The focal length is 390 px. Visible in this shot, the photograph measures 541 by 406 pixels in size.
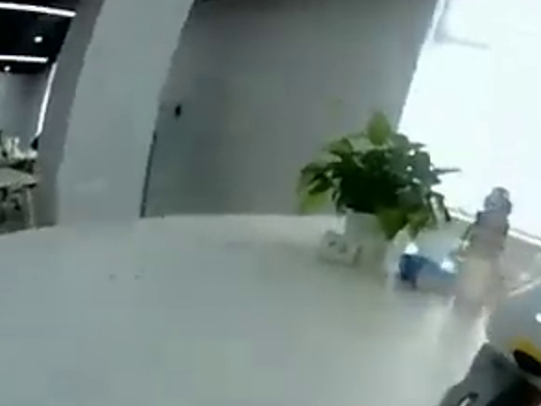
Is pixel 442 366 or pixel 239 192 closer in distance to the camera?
pixel 442 366

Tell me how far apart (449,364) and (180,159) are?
310.1 cm

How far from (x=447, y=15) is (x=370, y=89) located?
71.6cm

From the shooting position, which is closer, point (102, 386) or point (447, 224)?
point (102, 386)

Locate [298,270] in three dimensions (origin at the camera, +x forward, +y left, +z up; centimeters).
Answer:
(77.7, -5.6, -13.5)

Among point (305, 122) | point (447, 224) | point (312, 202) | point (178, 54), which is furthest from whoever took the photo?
point (178, 54)

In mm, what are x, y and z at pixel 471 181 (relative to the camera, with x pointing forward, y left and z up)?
(2000, -1105, 164)

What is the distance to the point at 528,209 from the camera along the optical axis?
1.79 meters

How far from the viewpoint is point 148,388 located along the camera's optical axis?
0.32 metres

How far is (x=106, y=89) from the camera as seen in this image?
2364mm

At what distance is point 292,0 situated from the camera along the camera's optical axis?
2761 millimetres

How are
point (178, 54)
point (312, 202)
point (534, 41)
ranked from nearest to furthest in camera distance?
point (312, 202), point (534, 41), point (178, 54)

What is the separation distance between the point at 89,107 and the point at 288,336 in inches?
93.18

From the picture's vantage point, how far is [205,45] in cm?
327.3

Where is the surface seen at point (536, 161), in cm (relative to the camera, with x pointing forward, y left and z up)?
(178.4, -139.8, 31.6)

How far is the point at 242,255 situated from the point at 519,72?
1979mm

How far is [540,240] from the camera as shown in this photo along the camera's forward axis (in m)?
1.73

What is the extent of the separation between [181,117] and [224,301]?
9.873 ft

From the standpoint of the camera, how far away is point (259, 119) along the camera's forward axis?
2.81 metres

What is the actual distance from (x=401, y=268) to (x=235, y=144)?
87.62 inches

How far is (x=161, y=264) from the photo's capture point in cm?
68.4

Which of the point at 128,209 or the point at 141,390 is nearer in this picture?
the point at 141,390

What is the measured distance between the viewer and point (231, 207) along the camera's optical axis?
2.92m
